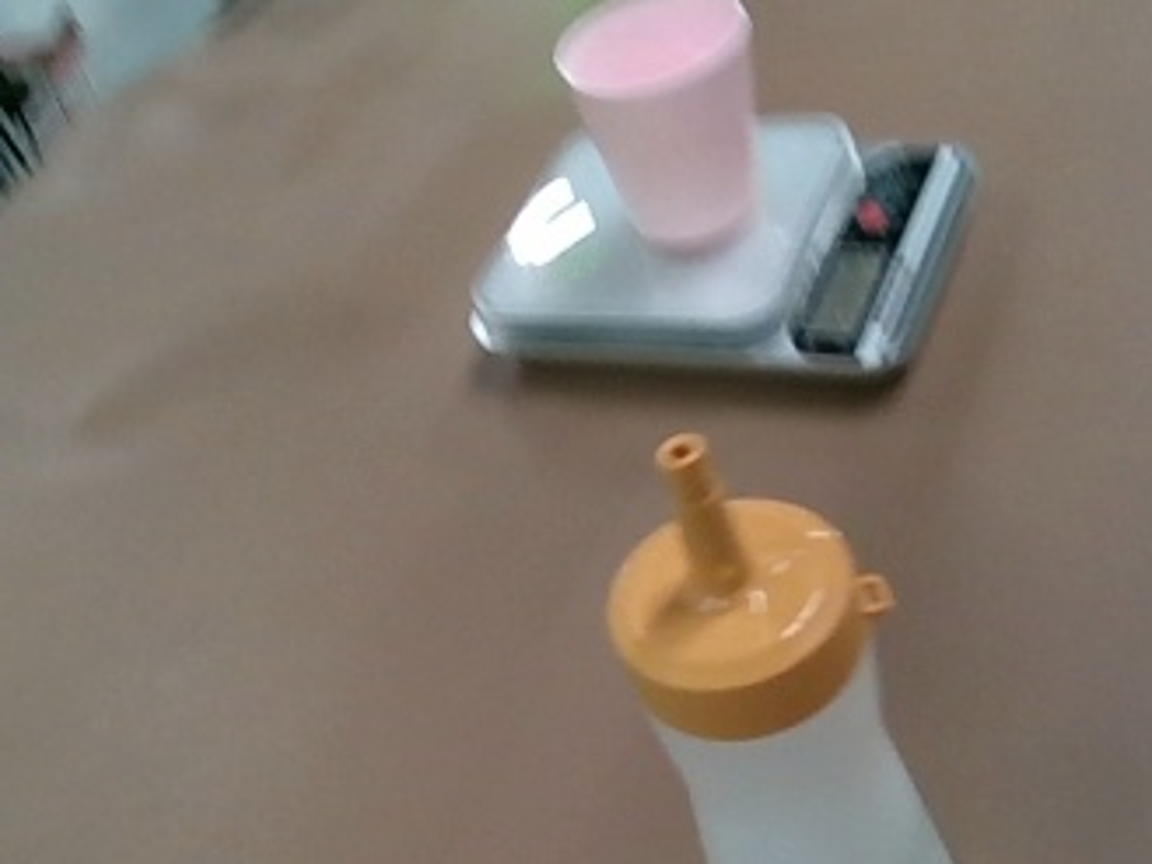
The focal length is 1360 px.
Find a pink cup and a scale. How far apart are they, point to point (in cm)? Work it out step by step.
Pink cup: at (653, 68), depth ≈ 53.3 cm
Scale: at (824, 288), depth ≈ 56.6 cm
Gap across the image ≈ 10.8 cm
Depth gap = 56.6 − 53.3 = 3.3 cm
Straight-line distance = √(gap across the image² + depth gap²) = √(10.8² + 3.3²) = 11.3 cm
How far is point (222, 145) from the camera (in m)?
0.853
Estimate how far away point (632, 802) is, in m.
0.449
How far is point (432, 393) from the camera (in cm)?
62.6
